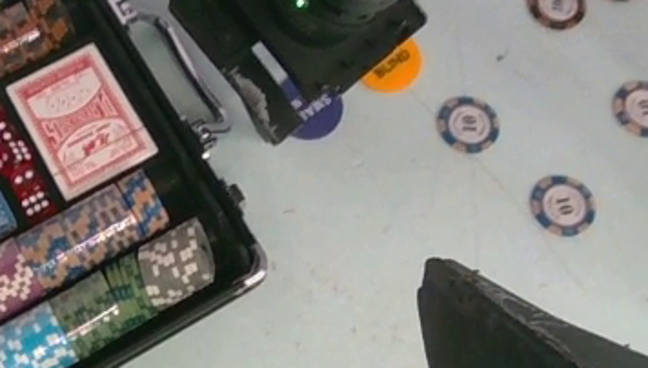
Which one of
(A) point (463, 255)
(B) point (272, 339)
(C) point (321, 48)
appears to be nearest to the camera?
(C) point (321, 48)

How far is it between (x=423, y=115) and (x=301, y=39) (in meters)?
0.16

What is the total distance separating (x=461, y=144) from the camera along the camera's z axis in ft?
1.77

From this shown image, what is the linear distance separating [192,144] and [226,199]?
0.136 feet

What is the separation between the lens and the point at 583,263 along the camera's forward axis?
0.52 meters

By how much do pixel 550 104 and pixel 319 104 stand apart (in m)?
0.19

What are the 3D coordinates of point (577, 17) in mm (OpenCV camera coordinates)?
(175, -117, 582)

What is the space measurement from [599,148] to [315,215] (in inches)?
7.67

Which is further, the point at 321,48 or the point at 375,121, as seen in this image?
the point at 375,121

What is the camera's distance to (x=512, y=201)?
53.0 cm

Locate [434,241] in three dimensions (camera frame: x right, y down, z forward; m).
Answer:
(0.067, 0.036, 0.514)

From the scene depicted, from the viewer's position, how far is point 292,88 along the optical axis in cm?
43.4

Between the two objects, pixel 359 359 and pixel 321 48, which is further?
pixel 359 359

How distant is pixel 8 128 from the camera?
474mm

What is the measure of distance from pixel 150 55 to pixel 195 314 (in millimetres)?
189

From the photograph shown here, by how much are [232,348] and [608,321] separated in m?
0.23

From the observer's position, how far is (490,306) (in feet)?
0.39

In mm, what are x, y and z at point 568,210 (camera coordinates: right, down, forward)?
(154, 17, 532)

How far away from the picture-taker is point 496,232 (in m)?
0.52

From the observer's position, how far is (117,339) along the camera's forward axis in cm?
43.8

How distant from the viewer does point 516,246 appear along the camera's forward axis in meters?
0.52

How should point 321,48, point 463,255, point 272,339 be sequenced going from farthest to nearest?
1. point 463,255
2. point 272,339
3. point 321,48

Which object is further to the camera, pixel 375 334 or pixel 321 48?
pixel 375 334
